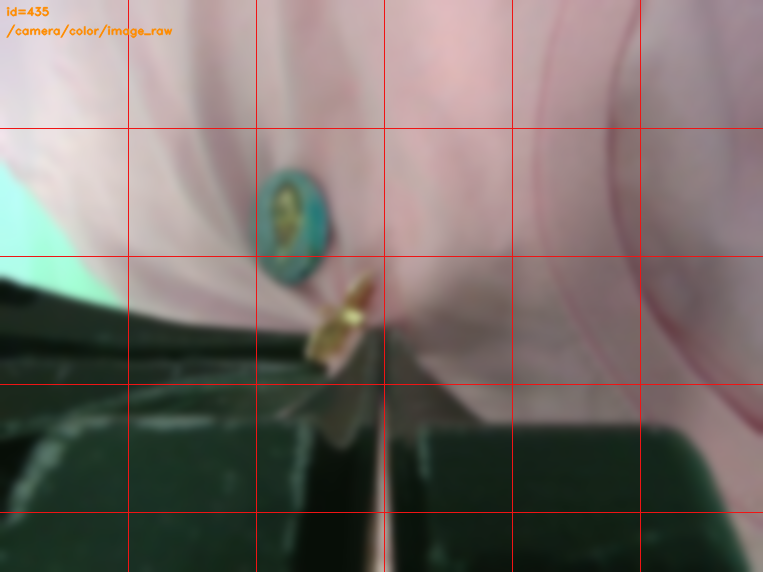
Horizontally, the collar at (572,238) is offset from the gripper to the right.
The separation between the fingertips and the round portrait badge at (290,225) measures 6 centimeters.
